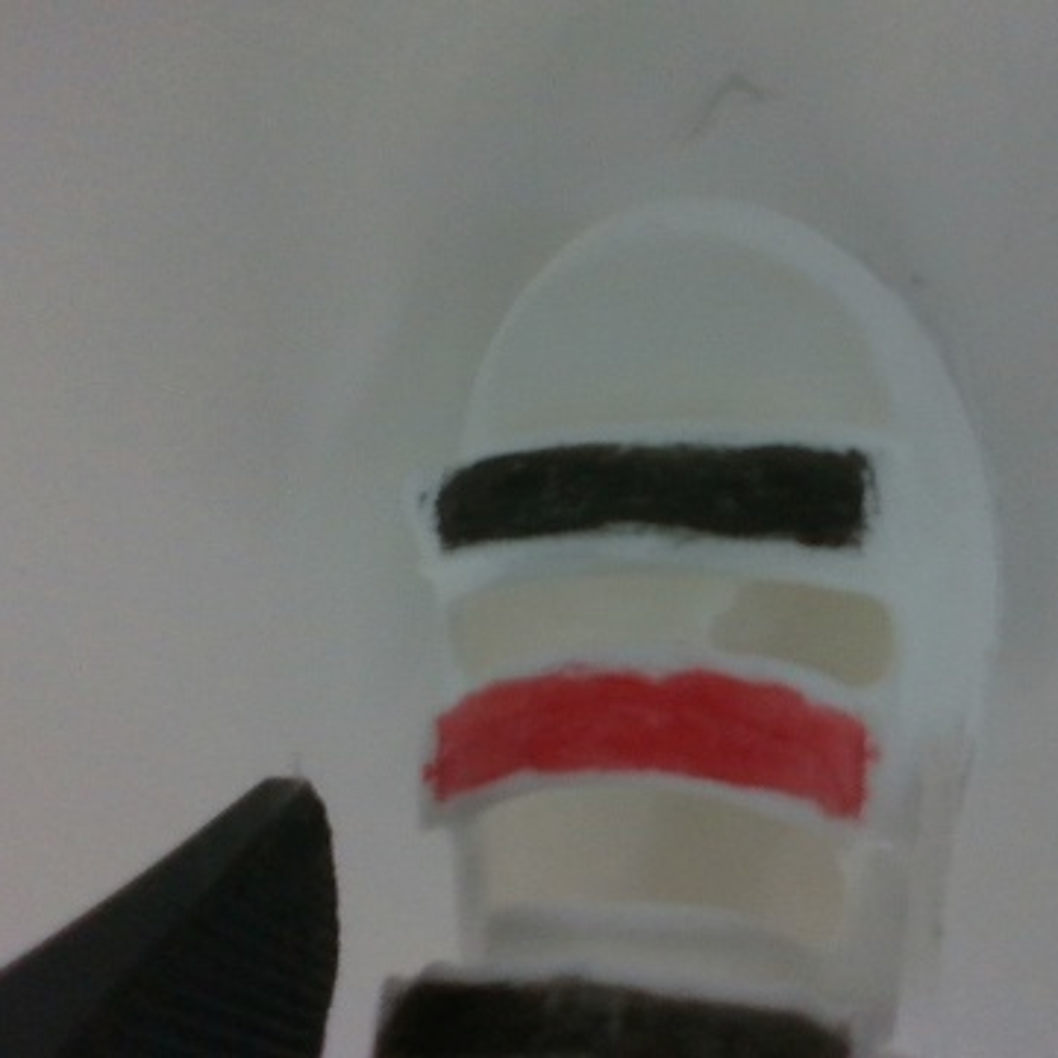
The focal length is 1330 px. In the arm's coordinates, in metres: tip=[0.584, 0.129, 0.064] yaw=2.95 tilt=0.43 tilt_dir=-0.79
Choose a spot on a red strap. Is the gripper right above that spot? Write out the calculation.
Red strap: pixel (653, 733)
Spot straight below the gripper: (736, 873)
Gap right in the image ≈ -0.009 m
Gap up in the image ≈ 0.011 m
Image right, in the arm's axes = (cos(yaw), sin(yaw)) = (cos(2.95), sin(2.95)) = (-0.982, 0.190)
Image up, in the arm's axes = (-sin(yaw), cos(yaw)) = (-0.190, -0.982)
Move = gap right × image right + gap up × image up = -0.009 × (-0.982, 0.190) + 0.011 × (-0.190, -0.982) = (0.007, -0.013) m
Goal = tip + move = (0.584, 0.129) + (0.007, -0.013) = (0.591, 0.116) m
Length of the move = √(0.007² + (-0.013)²) = 0.015 m
Lined up (within 0.02 m)? 0.015 < 0.02, so yes
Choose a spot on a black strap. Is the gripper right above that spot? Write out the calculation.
Black strap: pixel (653, 492)
Spot straight below the gripper: (736, 873)
Gap right in the image ≈ -0.014 m
Gap up in the image ≈ 0.033 m
Image right, in the arm's axes = (cos(yaw), sin(yaw)) = (cos(2.95), sin(2.95)) = (-0.982, 0.190)
Image up, in the arm's axes = (-sin(yaw), cos(yaw)) = (-0.190, -0.982)
Move = gap right × image right + gap up × image up = -0.014 × (-0.982, 0.190) + 0.033 × (-0.190, -0.982) = (0.007, -0.035) m
Goal = tip + move = (0.584, 0.129) + (0.007, -0.035) = (0.591, 0.094) m
Length of the move = √(0.007² + (-0.035)²) = 0.036 m
Lined up (within 0.02 m)? 0.036 ≥ 0.02, so no
